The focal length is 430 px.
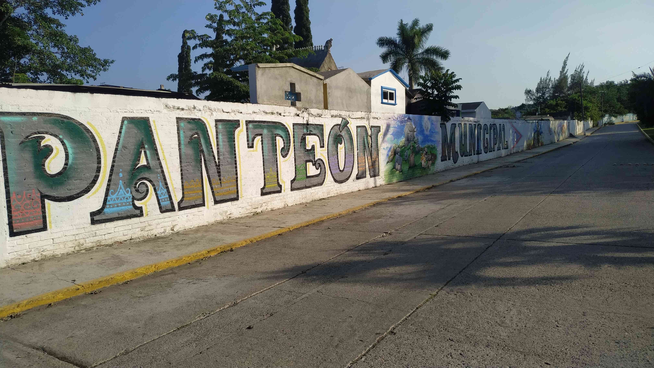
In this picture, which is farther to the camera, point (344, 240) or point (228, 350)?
point (344, 240)

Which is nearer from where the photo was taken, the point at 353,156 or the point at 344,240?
the point at 344,240

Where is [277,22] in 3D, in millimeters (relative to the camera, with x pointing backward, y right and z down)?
(-30625, -3529, -11577)

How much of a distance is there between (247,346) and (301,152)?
27.1 feet

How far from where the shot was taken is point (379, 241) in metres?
7.36

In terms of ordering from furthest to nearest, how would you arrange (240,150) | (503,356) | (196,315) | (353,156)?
1. (353,156)
2. (240,150)
3. (196,315)
4. (503,356)

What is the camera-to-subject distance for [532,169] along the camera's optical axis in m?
18.9

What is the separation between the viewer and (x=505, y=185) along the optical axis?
1391 centimetres

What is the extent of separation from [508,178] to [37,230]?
14822 mm

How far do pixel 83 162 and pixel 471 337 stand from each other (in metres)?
6.48

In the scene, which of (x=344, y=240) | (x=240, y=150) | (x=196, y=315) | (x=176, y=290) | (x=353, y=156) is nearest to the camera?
(x=196, y=315)

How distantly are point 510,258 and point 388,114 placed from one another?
10.7 meters

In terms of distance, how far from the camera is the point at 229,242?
765cm

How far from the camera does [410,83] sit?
45219 millimetres

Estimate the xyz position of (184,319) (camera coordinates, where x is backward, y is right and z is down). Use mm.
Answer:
(-4391, -1469, 1397)

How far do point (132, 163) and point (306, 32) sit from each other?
3911 cm

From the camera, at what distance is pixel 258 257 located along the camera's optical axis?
6.81 m

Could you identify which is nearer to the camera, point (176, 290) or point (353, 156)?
point (176, 290)

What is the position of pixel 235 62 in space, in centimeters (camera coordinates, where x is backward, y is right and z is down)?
(-2889, -618, -826)

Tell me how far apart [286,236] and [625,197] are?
812cm

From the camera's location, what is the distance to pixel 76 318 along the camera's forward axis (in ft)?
15.1

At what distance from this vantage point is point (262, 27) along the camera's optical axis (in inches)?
1146

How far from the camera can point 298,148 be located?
11500mm
